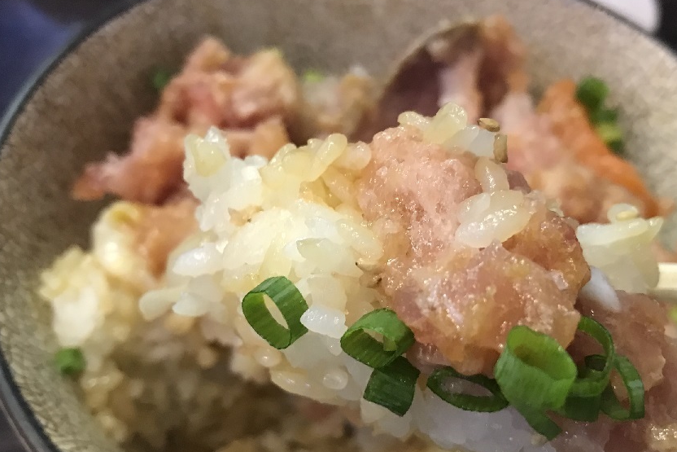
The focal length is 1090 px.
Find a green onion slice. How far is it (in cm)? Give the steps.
Position in the image: (535, 377)
Edge pixels: (522, 325), (551, 437)
Apparent size = √((551 - 522)² + (437 - 325)²) = 116 px
Actual size ≈ 1.5 cm
Depth = focal length · actual size / apparent size = 1090 · 1.5 / 116 = 14.1 cm
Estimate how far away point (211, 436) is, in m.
0.205
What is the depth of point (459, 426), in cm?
16.0
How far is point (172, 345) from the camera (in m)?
0.197
